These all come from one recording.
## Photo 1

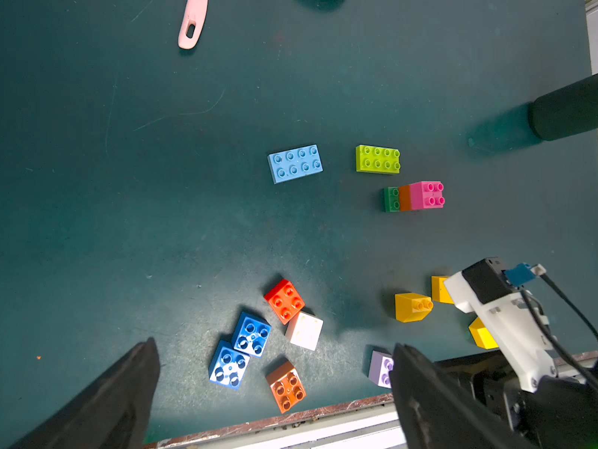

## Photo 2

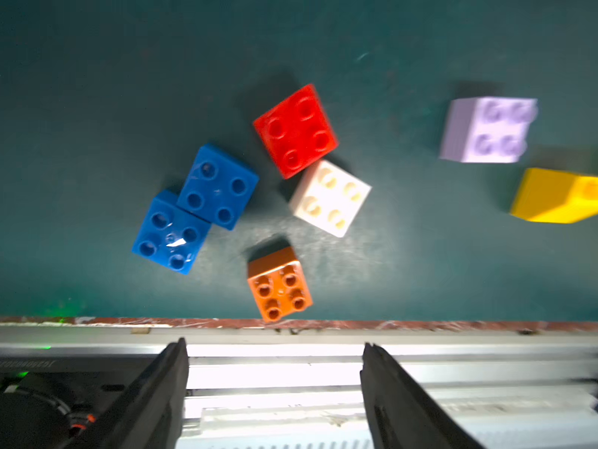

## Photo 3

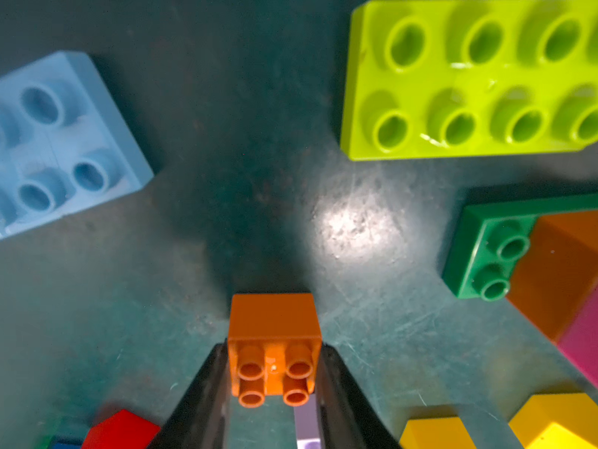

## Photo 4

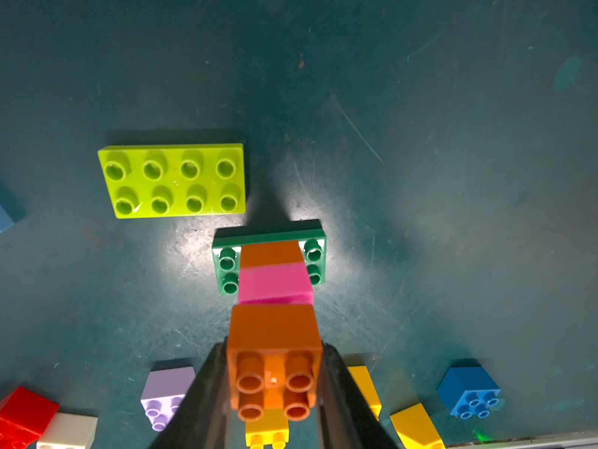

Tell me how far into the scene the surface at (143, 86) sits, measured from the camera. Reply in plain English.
Looks like 9.7 centimetres.
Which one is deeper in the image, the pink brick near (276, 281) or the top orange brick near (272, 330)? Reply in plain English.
The pink brick, by depth.
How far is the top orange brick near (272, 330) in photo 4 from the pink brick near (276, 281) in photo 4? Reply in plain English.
That's roughly 2.6 centimetres.
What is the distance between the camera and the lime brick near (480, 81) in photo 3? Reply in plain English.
That's 6.2 centimetres.
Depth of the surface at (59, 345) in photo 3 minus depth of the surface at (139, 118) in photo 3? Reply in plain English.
3.5 centimetres.
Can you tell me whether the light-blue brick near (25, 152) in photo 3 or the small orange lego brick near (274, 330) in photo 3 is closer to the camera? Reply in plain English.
That would be the light-blue brick.
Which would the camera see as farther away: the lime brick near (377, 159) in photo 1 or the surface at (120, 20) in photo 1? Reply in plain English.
My answer is the lime brick near (377, 159) in photo 1.
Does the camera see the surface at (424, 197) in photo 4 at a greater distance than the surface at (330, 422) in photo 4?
yes
